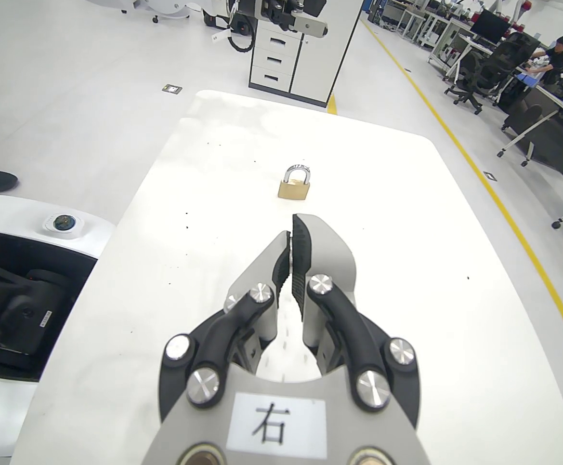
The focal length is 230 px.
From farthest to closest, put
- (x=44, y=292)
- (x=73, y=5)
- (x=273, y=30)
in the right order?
(x=73, y=5)
(x=273, y=30)
(x=44, y=292)

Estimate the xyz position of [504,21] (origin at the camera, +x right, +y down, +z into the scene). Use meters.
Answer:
(3.531, -3.351, 3.135)

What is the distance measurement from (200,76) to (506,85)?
16.838 ft

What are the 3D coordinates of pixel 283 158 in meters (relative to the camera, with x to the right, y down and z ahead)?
(0.009, -0.139, 0.432)

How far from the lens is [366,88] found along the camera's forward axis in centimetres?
292.1

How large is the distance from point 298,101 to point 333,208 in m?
2.178

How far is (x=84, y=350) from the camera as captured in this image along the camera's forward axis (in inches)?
8.17

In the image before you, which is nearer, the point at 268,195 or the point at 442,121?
the point at 268,195

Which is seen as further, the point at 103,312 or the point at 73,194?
the point at 73,194

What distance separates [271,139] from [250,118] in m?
0.084

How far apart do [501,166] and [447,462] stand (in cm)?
330.1

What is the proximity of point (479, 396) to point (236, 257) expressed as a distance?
0.325 metres

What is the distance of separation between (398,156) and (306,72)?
75.86 inches

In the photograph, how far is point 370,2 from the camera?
4619 millimetres

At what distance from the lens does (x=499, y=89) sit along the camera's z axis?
12.318ft

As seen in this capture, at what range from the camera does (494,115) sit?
3526mm

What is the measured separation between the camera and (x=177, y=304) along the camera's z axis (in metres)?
0.247

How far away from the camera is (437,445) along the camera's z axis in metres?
0.207

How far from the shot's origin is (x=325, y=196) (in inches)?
15.27

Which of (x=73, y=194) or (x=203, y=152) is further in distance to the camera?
(x=73, y=194)

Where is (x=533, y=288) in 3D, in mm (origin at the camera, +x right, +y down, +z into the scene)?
(1723, 382, 1445)

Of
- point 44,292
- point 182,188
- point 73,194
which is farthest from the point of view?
point 73,194

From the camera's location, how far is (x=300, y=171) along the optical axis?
0.416 meters
